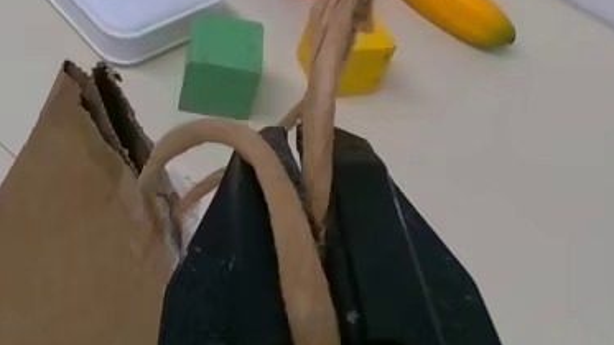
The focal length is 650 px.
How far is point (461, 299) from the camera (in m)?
0.062
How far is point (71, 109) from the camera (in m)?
0.178
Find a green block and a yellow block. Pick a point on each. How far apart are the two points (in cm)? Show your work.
Green block: pixel (226, 50), depth ≈ 35.6 cm
Yellow block: pixel (372, 58), depth ≈ 39.1 cm
Offset in the image plane ≈ 8.8 cm
Depth offset = 39.1 - 35.6 = 3.5 cm
Straight-line distance = sqrt(offset in the image plane^2 + depth offset^2) = sqrt(8.8^2 + 3.5^2) = 9.5 cm
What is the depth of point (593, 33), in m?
0.526
